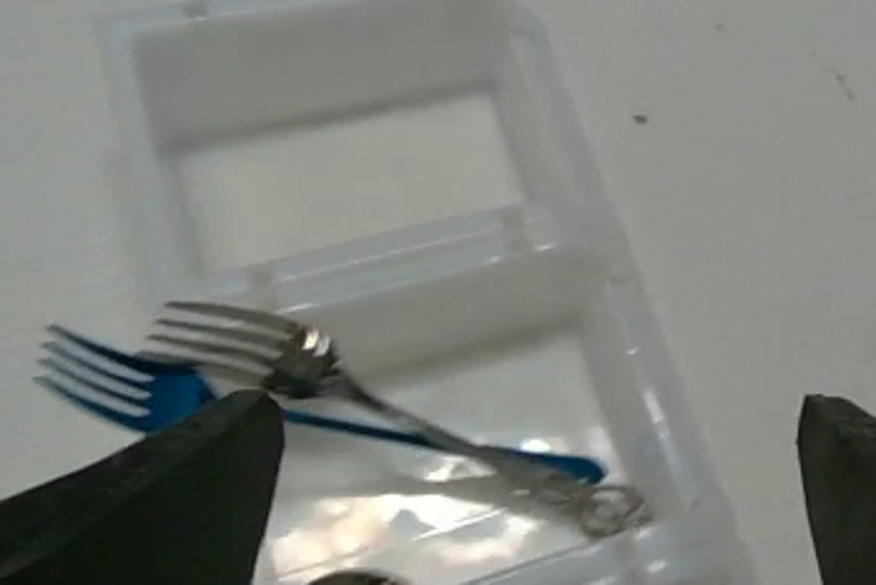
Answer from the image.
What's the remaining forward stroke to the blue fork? The blue fork is 0.083 metres ahead.
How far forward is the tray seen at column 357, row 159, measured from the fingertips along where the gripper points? About 0.244 metres.
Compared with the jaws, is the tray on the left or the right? For the tray, it's left.
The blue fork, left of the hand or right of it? My answer: left.
